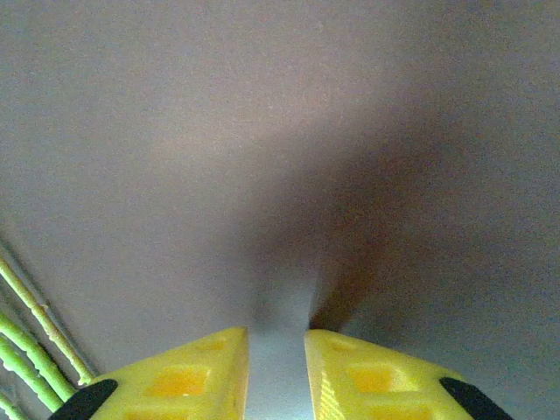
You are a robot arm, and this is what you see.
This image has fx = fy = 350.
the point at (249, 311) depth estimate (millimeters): 94
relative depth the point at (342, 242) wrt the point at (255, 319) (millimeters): -21
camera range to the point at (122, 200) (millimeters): 89
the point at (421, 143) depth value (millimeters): 59
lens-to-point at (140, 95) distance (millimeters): 72
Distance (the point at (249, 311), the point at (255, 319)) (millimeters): 3
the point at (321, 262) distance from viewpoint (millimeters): 78
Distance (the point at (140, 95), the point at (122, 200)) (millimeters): 30
